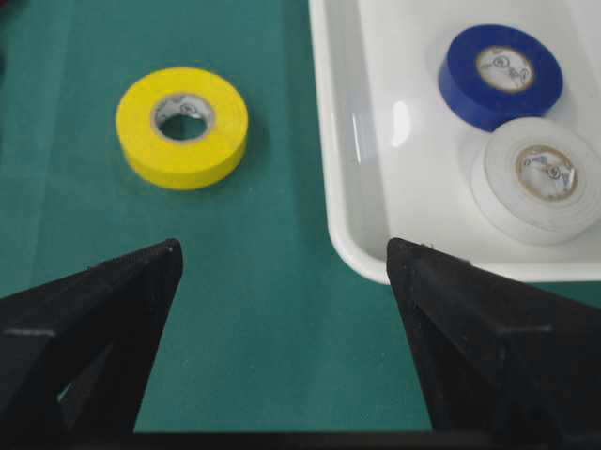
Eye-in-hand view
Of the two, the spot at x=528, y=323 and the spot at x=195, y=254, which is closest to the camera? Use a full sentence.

Of the spot at x=528, y=323 and the spot at x=195, y=254, the lower depth value goes to the spot at x=528, y=323.

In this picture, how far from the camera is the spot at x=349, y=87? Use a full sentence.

The distance between the lens and the spot at x=349, y=87 is 15.1 inches.

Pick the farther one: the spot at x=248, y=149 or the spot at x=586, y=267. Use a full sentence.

Between the spot at x=586, y=267 and the spot at x=248, y=149, the one that lies farther from the camera is the spot at x=248, y=149.

